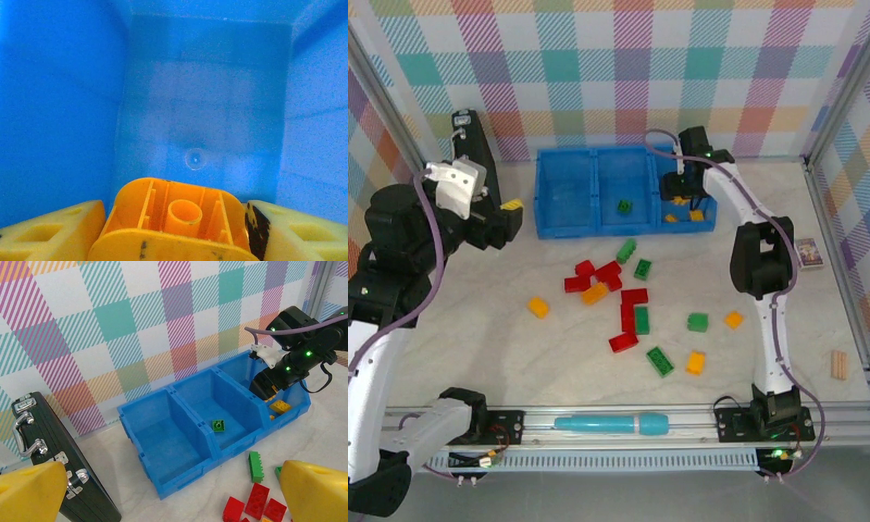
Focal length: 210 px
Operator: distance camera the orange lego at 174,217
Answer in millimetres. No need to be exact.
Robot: Around 80 mm.
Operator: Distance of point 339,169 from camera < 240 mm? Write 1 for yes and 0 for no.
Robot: 1
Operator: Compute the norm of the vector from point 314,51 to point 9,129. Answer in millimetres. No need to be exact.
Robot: They're about 162 mm apart.
